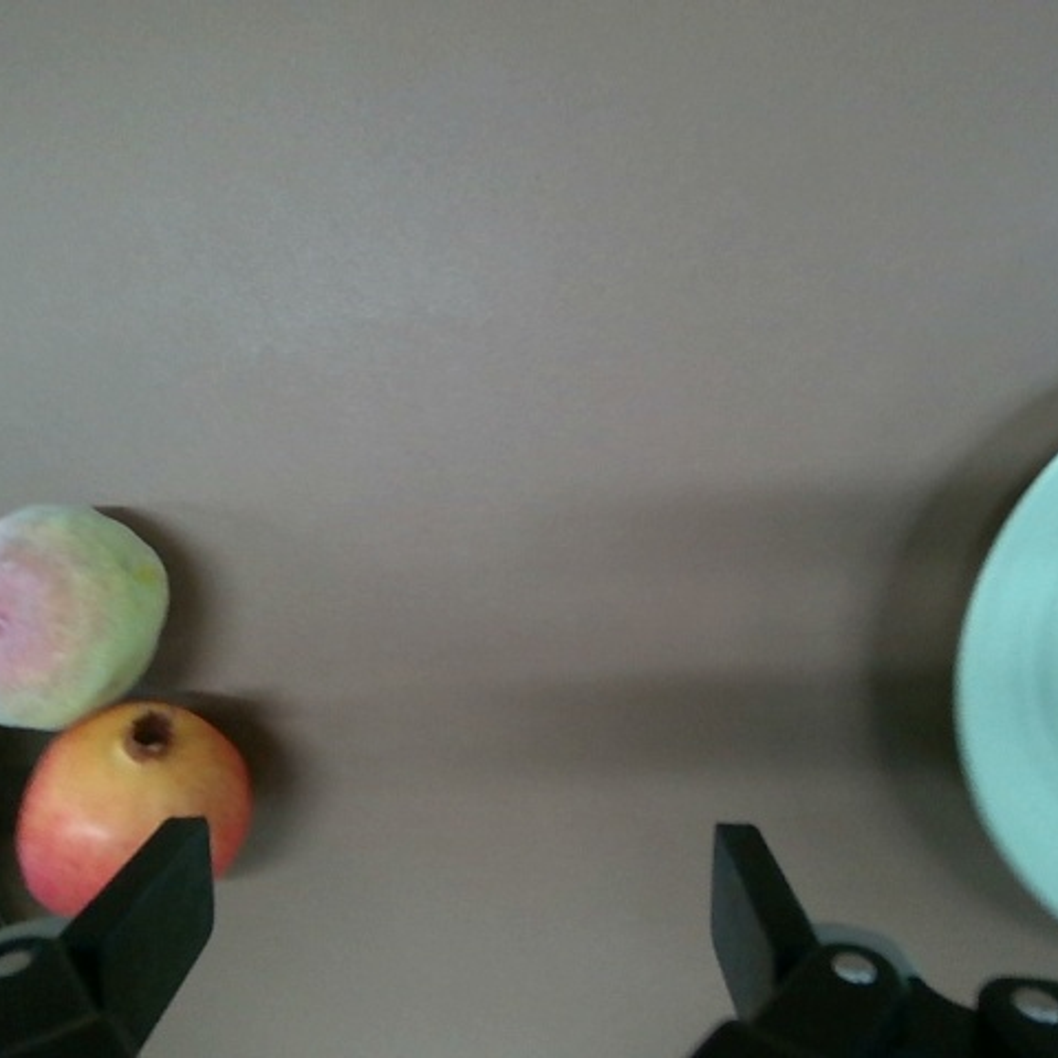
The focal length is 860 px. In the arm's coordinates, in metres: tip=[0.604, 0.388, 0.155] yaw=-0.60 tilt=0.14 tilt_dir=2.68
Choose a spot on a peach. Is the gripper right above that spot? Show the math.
Peach: pixel (42, 616)
Where the gripper would land: (552, 633)
Gap right in the image: about -0.162 m
Gap up in the image: about 0.019 m
Image right, in the arm's axes = (cos(yaw), sin(yaw)) = (cos(-0.60), sin(-0.60)) = (0.825, -0.565)
Image up, in the arm's axes = (-sin(yaw), cos(yaw)) = (0.565, 0.825)
Move = gap right * image right + gap up * image up = -0.162 * (0.825, -0.565) + 0.019 * (0.565, 0.825) = (-0.123, 0.107) m
Goal = tip + move = (0.604, 0.388) + (-0.123, 0.107) = (0.481, 0.495) m
Length of the move = sqrt((-0.123)^2 + 0.107^2) = 0.163 m
Lined up (within 0.02 m)? 0.163 >= 0.02, so no
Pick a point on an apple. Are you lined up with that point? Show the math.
Apple: pixel (124, 805)
Where the gripper would land: (552, 633)
Gap right in the image: about -0.135 m
Gap up in the image: about -0.044 m
Image right, in the arm's axes = (cos(yaw), sin(yaw)) = (cos(-0.60), sin(-0.60)) = (0.825, -0.565)
Image up, in the arm's axes = (-sin(yaw), cos(yaw)) = (0.565, 0.825)
Move = gap right * image right + gap up * image up = -0.135 * (0.825, -0.565) + (-0.044) * (0.565, 0.825) = (-0.136, 0.040) m
Goal = tip + move = (0.604, 0.388) + (-0.136, 0.040) = (0.468, 0.428) m
Length of the move = sqrt((-0.136)^2 + 0.040^2) = 0.142 m
Lined up (within 0.02 m)? 0.142 >= 0.02, so no
